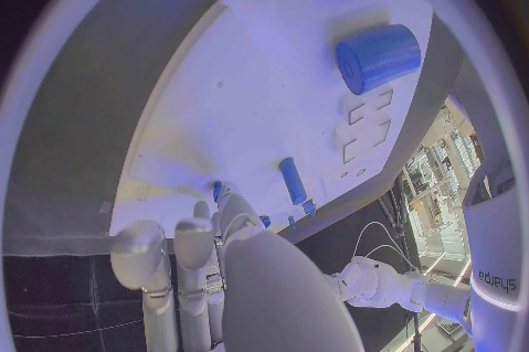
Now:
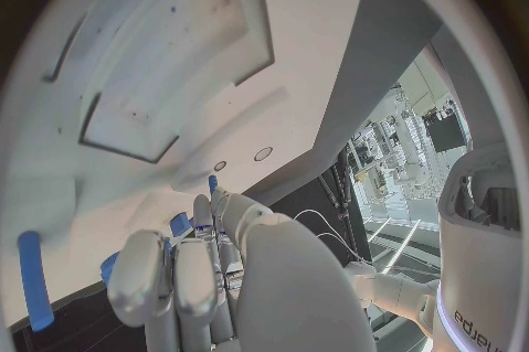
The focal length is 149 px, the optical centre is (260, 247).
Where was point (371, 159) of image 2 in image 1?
[425, 186]
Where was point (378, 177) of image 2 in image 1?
[433, 205]
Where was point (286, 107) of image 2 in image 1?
[375, 149]
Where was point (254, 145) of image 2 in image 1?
[358, 166]
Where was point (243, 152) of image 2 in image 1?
[353, 169]
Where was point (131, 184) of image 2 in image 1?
[315, 169]
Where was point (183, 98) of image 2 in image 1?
[361, 146]
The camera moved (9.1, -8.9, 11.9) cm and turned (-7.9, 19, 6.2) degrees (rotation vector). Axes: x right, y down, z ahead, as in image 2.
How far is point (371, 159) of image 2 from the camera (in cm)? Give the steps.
In image 1: (425, 186)
Lens distortion: too large to triangulate
Depth by eye ~ 248.6 cm
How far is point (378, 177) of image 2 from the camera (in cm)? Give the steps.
In image 1: (433, 205)
Lens distortion: too large to triangulate
Depth by eye ~ 242.1 cm
